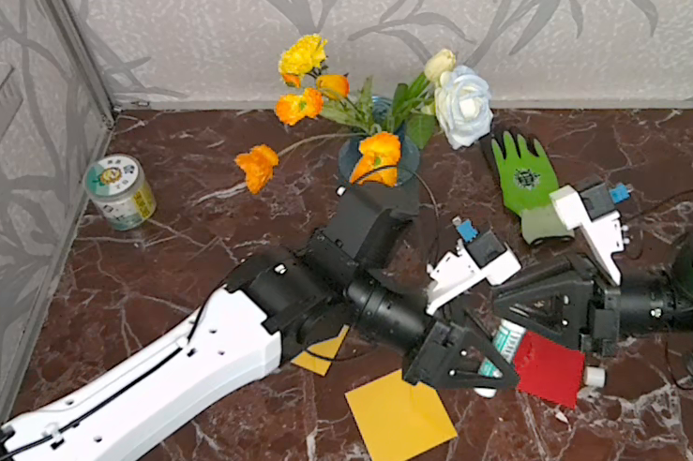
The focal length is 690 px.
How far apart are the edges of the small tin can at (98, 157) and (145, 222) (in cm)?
11.9
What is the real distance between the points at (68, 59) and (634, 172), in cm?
95.4
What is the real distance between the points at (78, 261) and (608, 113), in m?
0.91
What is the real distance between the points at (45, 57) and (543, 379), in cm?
89.2
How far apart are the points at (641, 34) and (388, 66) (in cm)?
43.4
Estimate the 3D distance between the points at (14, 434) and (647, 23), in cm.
105.3
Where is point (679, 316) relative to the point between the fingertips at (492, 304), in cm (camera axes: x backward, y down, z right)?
2.6, 0.5, 15.9
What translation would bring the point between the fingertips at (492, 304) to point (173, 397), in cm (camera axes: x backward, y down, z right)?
15.9, 3.1, -23.6
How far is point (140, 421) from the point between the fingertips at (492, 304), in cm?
31.0
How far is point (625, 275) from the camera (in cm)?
60.0
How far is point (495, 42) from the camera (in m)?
1.18
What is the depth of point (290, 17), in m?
1.13
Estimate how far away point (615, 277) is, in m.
0.60
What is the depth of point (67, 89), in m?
1.15
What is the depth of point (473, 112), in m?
0.77
